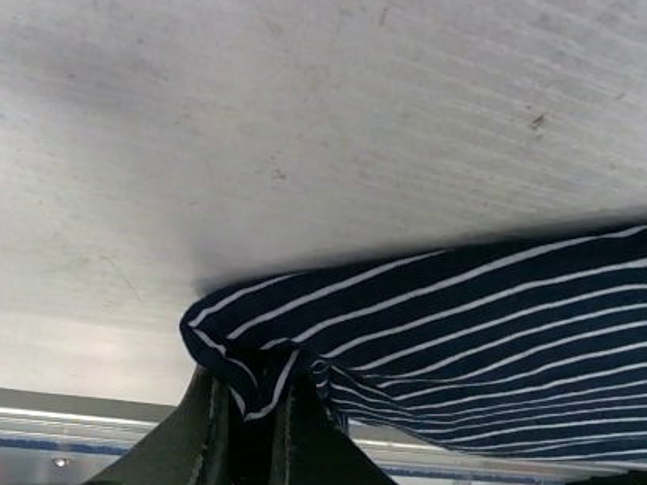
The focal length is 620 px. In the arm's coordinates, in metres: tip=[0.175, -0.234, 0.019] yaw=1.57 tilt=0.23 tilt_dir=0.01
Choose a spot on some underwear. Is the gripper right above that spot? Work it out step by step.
Underwear: pixel (543, 336)
Where the gripper would land: (268, 330)
Error right in the picture ≈ 0.055 m
Error up in the picture ≈ 0.030 m
Picture right, in the arm's axes = (cos(yaw), sin(yaw)) = (cos(1.57), sin(1.57)) = (0.001, 1.000)
Picture up, in the arm's axes = (-sin(yaw), cos(yaw)) = (-1.000, 0.001)
Move = error right × picture right + error up × picture up = 0.055 × (0.001, 1.000) + 0.030 × (-1.000, 0.001) = (-0.030, 0.055) m
Target = tip + move = (0.175, -0.234) + (-0.030, 0.055) = (0.145, -0.179) m
Distance to move = √((-0.030)² + 0.055²) = 0.063 m
Lined up (within 0.02 m)? 0.063 ≥ 0.02, so no
